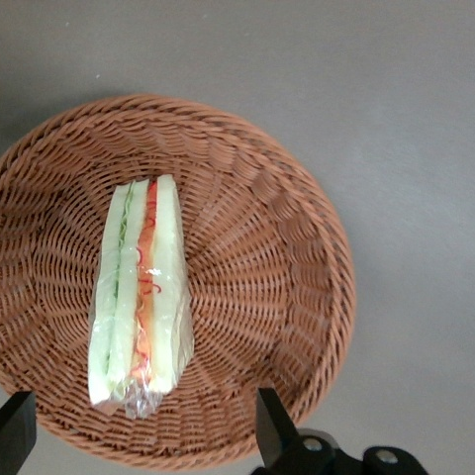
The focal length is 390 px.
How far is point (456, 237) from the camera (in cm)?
30.0
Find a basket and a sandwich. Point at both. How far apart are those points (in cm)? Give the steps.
Basket: pixel (276, 257), depth ~ 30.5 cm
Sandwich: pixel (140, 287), depth ~ 23.5 cm
Difference across the image ~ 9.9 cm
Depth difference = 30.5 - 23.5 = 7.0 cm
Distance = sqrt(difference across the image**2 + depth difference**2) = sqrt(9.9**2 + 7.0**2) = 12.1 cm
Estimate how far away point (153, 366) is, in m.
0.219
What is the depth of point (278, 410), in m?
0.123
